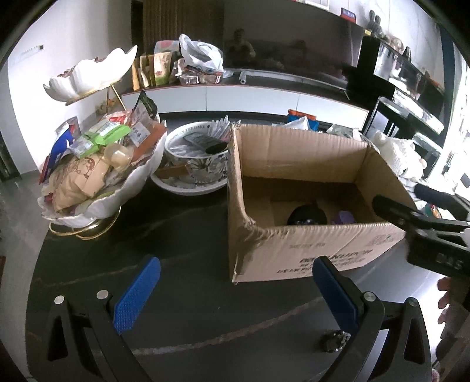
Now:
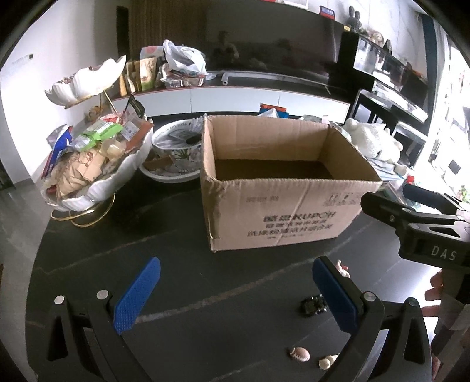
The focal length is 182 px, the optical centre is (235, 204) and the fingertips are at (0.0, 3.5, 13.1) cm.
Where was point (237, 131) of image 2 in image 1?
[270, 145]
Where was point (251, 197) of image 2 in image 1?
[295, 244]
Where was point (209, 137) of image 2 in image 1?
[237, 152]
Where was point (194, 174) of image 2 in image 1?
[213, 188]
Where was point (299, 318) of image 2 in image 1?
[319, 353]
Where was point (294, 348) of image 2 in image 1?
out of view
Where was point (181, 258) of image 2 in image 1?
[196, 288]
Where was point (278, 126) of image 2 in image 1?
[316, 142]
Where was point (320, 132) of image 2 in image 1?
[359, 151]
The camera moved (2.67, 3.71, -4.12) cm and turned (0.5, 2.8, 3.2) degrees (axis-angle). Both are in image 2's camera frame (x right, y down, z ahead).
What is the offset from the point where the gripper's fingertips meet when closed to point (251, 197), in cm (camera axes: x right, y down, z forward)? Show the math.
Match in image 1: (295, 244)
Lens distortion: small
Corrected for the turn = (295, 244) rotated by (-0.5, -2.8, -3.2) degrees = (288, 242)
Disparity in y = 242 - 197 = 45 px
Pixels from centre = 242 - 204 = 38 px
Depth = (focal length · move down - pixels from centre · move ahead) / disparity = (182 · 3.71 - 38 · (-4.12)) / 45 = (675.22 - (-156.56)) / 45 = 831.78 / 45 = 18.5 cm
Right of the camera = (x - centre x) · depth / focal length = (251 - 235) · 18.5 / 182 = 1.6 cm
Down from the camera = (y - centre y) · depth / focal length = (197 - 204) · 18.5 / 182 = -0.7 cm
Offset = (right, down, depth) - fingertips = (1.6, -0.7, 18.5) - (0.0, 3.5, 13.1) = (1.6, -4.2, 5.4) cm
Between the fingers? no
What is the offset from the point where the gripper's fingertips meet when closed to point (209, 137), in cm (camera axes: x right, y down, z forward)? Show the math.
Match in image 1: (237, 152)
Lens distortion: too large to triangulate
Depth by eye ≈ 25.1 cm
Right of the camera ≈ -3.8 cm
Down from the camera ≈ -9.8 cm
Offset = (right, down, depth) - fingertips = (-3.8, -9.8, 25.1) - (0.0, 3.5, 13.1) = (-3.8, -13.3, 12.0) cm
Between the fingers? no
